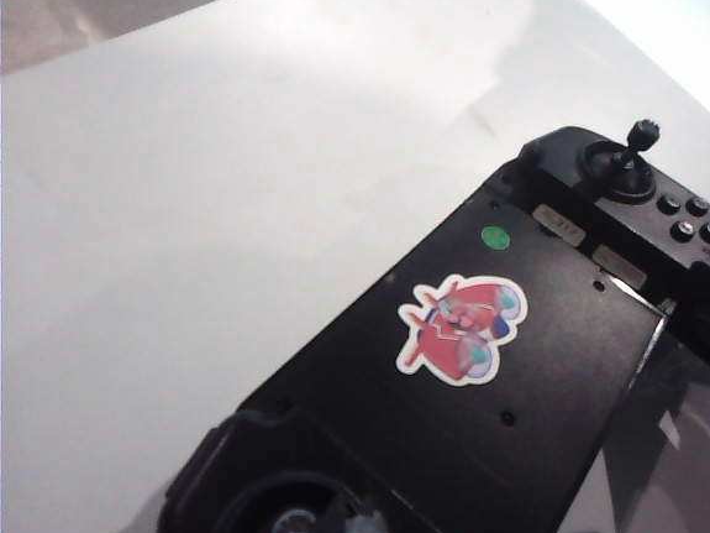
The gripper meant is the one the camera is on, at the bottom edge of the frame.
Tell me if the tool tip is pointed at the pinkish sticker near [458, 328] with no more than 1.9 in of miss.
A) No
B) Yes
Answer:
B)
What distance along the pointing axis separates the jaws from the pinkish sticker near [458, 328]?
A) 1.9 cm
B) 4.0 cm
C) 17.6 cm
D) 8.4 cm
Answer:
D)
